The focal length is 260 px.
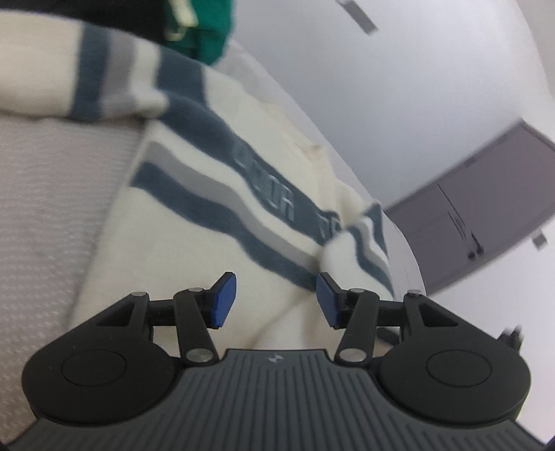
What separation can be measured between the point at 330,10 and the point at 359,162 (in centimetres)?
119.1

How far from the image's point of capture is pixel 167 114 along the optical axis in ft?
0.801

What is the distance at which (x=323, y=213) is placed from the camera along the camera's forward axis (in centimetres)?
45.4

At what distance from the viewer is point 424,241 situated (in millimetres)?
1710

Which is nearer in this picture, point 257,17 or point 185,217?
point 185,217

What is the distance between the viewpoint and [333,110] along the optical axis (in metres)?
1.713

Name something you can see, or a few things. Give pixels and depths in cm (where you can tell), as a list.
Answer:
- pale bed cover (45,207)
- grey cabinet (486,207): 143.2 cm
- cream sweater (207,207): 24.6 cm
- green garment (205,31): 31.6 cm

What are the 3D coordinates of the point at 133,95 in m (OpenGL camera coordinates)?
(-0.155, 0.132, -0.216)

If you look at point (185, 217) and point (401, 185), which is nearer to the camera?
point (185, 217)

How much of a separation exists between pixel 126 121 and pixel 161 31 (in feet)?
0.524

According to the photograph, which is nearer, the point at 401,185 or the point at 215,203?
the point at 215,203

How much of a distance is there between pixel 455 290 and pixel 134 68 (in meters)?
1.743

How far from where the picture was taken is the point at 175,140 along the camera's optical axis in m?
0.250

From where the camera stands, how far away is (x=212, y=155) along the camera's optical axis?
0.282m

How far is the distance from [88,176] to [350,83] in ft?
5.881

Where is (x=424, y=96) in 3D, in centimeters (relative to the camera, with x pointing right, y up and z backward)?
(106.9, 93.2, -155.6)

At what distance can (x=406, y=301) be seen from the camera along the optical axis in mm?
89

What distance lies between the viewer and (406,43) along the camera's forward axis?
1.318 metres
